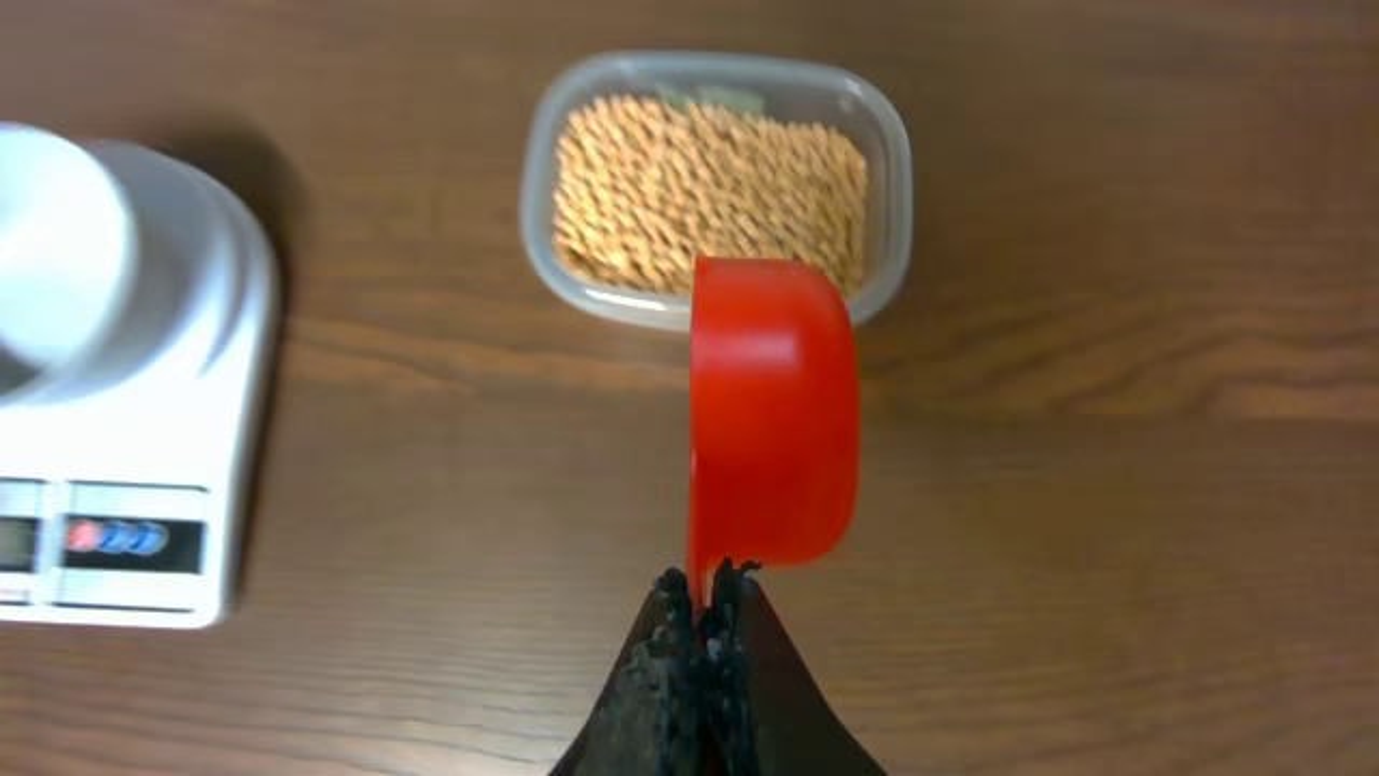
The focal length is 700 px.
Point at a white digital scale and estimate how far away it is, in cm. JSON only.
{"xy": [126, 442], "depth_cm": 31.5}
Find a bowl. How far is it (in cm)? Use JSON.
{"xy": [798, 89], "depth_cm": 31.8}
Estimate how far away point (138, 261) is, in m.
0.277
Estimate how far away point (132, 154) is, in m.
0.330
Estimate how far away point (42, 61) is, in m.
0.383
